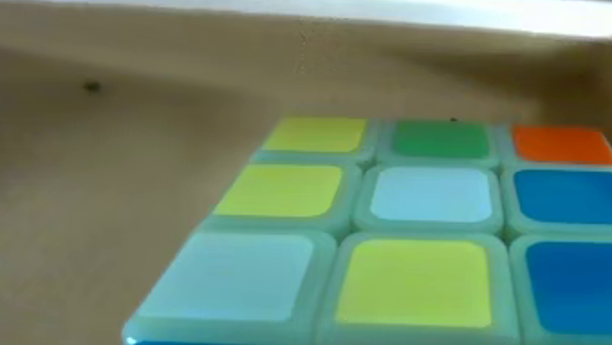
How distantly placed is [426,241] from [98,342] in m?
0.156

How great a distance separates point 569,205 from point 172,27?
8.1 centimetres

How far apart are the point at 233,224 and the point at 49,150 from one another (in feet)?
0.472

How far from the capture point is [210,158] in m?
0.193

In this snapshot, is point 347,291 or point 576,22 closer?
point 347,291

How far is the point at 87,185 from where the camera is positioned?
199 millimetres

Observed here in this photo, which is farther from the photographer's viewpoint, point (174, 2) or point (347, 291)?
point (174, 2)

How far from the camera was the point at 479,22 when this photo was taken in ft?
0.296

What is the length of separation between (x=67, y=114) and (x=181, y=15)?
4.35 inches

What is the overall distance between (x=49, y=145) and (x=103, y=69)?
0.035 metres

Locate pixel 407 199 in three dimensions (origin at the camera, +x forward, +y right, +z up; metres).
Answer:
(0.078, 0.014, -0.004)

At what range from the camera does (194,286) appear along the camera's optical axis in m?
0.065

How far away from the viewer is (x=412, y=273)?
0.209 feet

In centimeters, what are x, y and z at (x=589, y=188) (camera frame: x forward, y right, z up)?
(7.6, 3.9, -0.2)

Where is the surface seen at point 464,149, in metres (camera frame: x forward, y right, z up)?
(0.090, 0.025, 0.004)

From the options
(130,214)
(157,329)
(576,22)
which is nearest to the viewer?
(157,329)

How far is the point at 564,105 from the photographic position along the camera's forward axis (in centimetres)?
17.2

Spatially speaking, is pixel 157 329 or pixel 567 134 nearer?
pixel 157 329

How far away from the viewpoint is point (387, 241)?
0.229 feet

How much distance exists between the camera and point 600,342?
0.170 feet

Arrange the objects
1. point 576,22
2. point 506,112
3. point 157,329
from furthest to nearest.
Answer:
point 506,112 > point 576,22 > point 157,329

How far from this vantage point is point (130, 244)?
0.644 ft

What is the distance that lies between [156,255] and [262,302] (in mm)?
140
